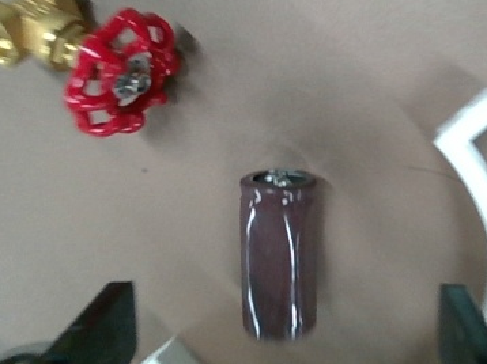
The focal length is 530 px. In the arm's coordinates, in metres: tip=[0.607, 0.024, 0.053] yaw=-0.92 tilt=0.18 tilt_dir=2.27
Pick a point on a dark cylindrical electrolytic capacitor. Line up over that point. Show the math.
Dark cylindrical electrolytic capacitor: at (278, 253)
Where the gripper would land: (313, 261)
Error right in the picture ≈ -0.013 m
Error up in the picture ≈ 0.006 m
Picture right, in the arm's axes = (cos(yaw), sin(yaw)) = (cos(-0.92), sin(-0.92)) = (0.606, -0.796)
Picture up, in the arm's axes = (-sin(yaw), cos(yaw)) = (0.796, 0.606)
Move = error right * picture right + error up * picture up = -0.013 * (0.606, -0.796) + 0.006 * (0.796, 0.606) = (-0.003, 0.014) m
Goal = tip + move = (0.607, 0.024) + (-0.003, 0.014) = (0.604, 0.038) m
Length of the move = sqrt((-0.003)^2 + 0.014^2) = 0.014 m
Lined up before the move (within 0.02 m)? 0.014 < 0.02, so yes
